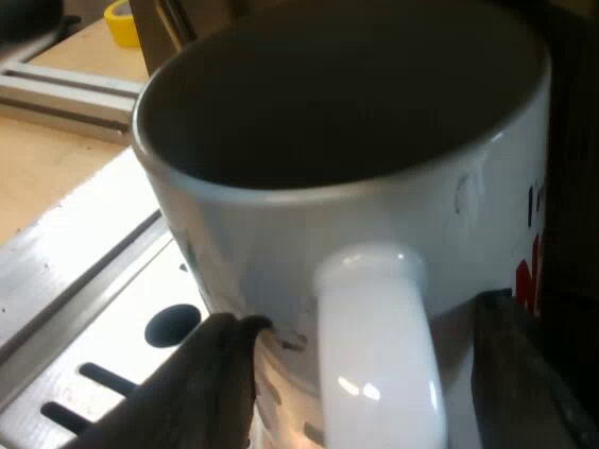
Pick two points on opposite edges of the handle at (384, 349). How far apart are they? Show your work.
True size ≈ 1.5 cm
Opposite edges: (319, 355), (432, 345)
Apparent size = √((432 − 319)² + (355 − 345)²) = 113 px
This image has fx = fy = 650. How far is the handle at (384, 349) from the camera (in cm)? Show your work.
Depth = focal length × true size / apparent size = 650 × 1.5 / 113 = 8.6 cm
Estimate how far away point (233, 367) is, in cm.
11.1
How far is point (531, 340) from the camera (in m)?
0.091
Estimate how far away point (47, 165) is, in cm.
42.7
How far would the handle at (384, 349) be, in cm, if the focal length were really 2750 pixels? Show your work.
Depth = focal length × true size / apparent size = 2750 × 1.5 / 113 = 36.5 cm
